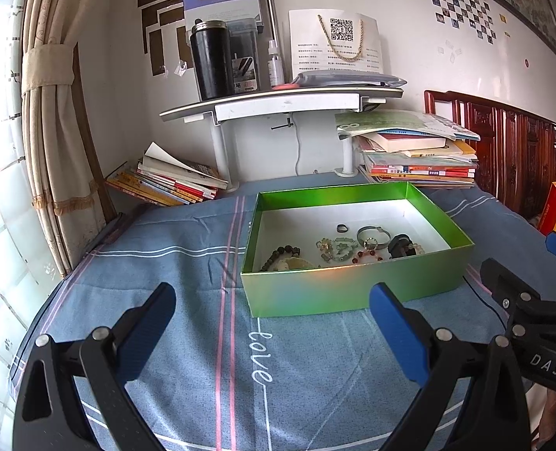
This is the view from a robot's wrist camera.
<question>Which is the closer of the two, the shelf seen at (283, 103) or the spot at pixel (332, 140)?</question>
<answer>The shelf seen at (283, 103).</answer>
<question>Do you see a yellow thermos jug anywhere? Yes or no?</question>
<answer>No.</answer>
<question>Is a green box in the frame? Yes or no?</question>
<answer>Yes.</answer>
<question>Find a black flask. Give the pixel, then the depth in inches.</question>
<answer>(211, 60), 13.3 inches</answer>
